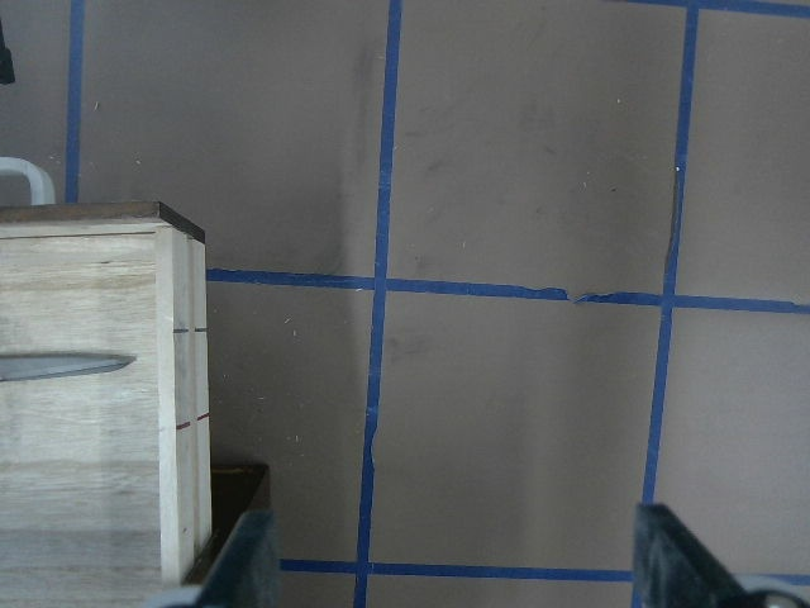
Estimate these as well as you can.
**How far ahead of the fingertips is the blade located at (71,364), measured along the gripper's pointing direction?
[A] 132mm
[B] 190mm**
B

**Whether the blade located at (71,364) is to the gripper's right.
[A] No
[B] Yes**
A

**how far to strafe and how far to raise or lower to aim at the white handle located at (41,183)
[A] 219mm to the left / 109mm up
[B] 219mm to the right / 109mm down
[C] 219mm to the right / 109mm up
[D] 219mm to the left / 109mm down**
A

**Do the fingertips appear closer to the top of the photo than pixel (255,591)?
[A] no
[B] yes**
B

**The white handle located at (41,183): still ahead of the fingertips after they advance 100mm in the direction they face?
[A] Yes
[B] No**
A

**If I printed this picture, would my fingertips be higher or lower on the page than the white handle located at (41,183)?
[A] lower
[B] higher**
A

